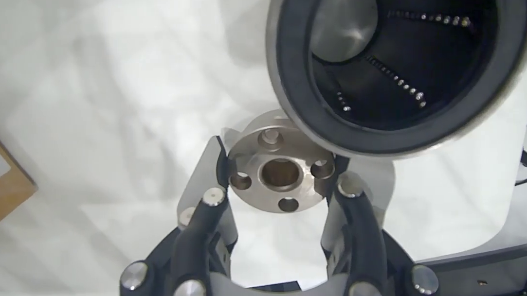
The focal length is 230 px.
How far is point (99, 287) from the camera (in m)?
0.24
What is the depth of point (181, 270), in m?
0.06
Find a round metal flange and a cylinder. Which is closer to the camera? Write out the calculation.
Round metal flange: at (281, 172), depth: about 11.5 cm
Cylinder: at (404, 20), depth: about 7.6 cm
Depths: 7.6 < 11.5
Closer to the camera: cylinder
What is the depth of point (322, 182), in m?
0.11
